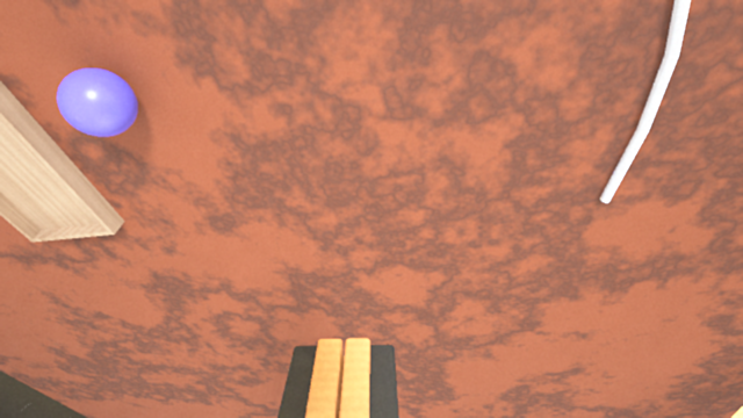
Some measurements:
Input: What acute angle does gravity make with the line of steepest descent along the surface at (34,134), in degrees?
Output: 0 degrees
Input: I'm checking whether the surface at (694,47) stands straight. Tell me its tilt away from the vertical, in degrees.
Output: 90 degrees
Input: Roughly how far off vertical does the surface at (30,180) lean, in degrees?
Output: 90 degrees
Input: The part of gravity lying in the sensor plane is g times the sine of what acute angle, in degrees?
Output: 43 degrees
